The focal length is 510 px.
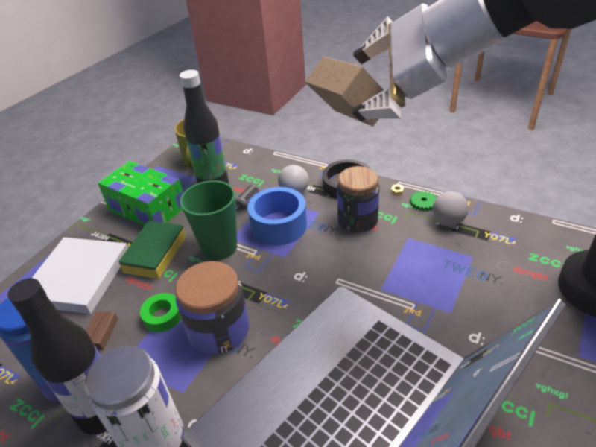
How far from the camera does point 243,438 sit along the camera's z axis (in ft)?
1.940

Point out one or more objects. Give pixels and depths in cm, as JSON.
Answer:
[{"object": "sponge", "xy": [153, 249], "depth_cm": 82.1}, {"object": "box", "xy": [141, 194], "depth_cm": 87.6}, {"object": "jar", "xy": [357, 199], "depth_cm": 80.5}, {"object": "cup", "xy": [215, 224], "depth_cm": 77.1}]

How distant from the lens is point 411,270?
0.786 metres

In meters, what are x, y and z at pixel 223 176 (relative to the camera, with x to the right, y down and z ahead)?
(-0.138, -0.087, 0.950)

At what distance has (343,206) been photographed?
0.827 metres

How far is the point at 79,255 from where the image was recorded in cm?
83.3

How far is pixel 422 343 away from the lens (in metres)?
0.672

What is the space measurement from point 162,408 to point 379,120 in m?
2.212

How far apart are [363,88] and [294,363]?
1.158 ft

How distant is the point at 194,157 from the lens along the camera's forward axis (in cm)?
90.9

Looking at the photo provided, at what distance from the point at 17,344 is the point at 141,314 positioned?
18.5 cm

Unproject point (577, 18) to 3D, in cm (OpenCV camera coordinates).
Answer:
(24.9, -18.2, 45.5)

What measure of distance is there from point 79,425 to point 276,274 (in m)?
0.336

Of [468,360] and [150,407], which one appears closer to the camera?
[150,407]

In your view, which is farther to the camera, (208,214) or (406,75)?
(208,214)

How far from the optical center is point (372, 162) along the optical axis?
229.3 cm

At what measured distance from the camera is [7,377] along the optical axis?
691 millimetres

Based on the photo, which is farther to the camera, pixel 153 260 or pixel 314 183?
pixel 314 183
